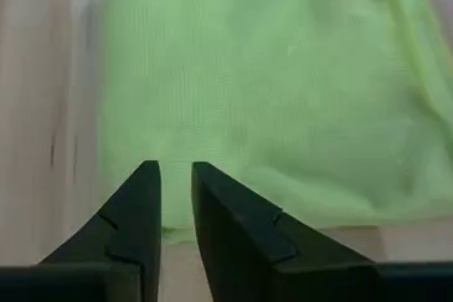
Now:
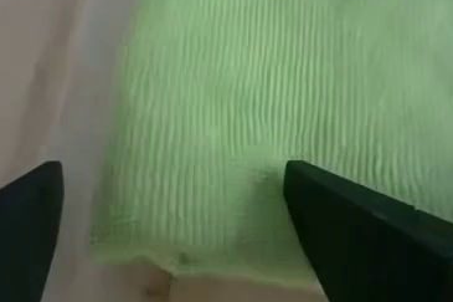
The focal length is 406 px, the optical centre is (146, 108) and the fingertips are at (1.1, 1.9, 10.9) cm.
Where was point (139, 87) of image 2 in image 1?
[112, 140]
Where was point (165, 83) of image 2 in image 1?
[127, 131]
